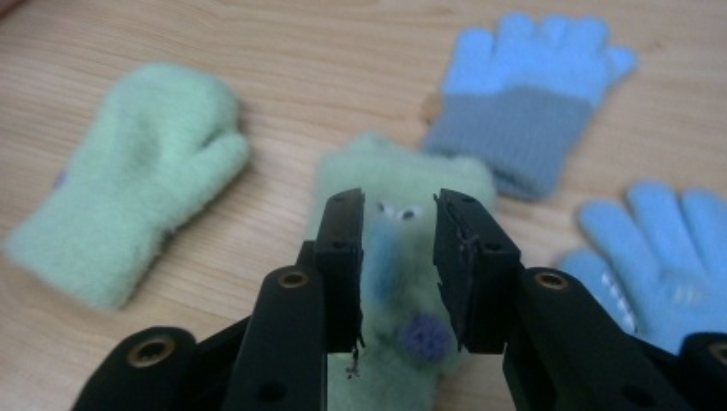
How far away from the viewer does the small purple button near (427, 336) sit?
96 millimetres
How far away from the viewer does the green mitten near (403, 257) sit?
105 millimetres
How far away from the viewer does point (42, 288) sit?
153 millimetres
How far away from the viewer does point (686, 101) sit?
185 millimetres
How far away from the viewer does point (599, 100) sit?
175 millimetres
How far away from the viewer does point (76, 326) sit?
145 millimetres
